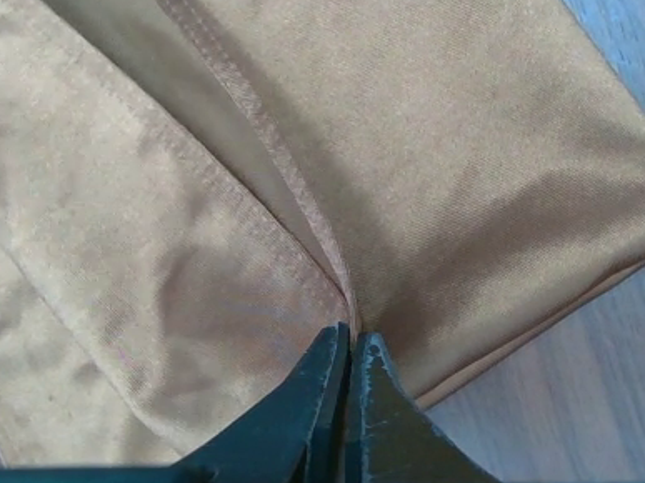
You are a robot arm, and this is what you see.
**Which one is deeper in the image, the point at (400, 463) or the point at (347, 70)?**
That would be the point at (347, 70).

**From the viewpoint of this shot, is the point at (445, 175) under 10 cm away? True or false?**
false

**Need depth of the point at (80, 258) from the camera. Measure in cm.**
I'd estimate 20.0 cm.

